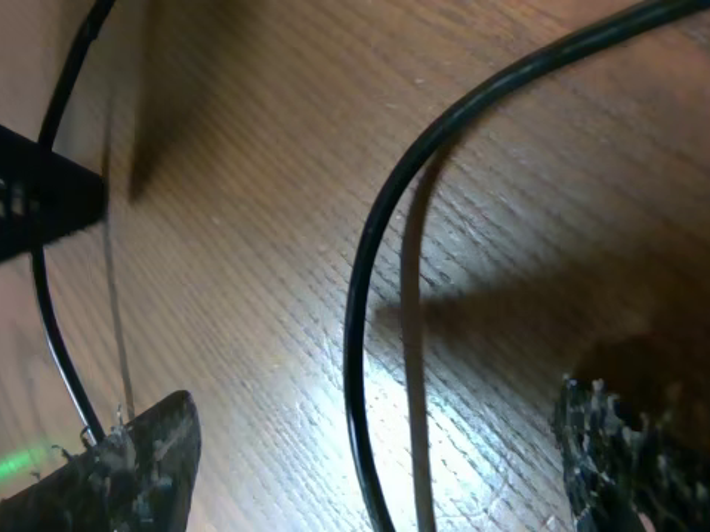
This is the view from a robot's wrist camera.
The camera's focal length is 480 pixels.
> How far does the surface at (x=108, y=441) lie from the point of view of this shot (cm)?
7.6 cm.
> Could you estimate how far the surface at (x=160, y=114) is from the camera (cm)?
15.5 cm.
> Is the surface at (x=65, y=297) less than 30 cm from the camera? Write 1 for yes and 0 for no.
1
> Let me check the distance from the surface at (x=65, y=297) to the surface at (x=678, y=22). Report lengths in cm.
22.0 cm.
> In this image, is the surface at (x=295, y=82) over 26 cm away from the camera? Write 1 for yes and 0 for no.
0
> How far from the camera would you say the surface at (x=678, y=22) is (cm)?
7.8 cm.
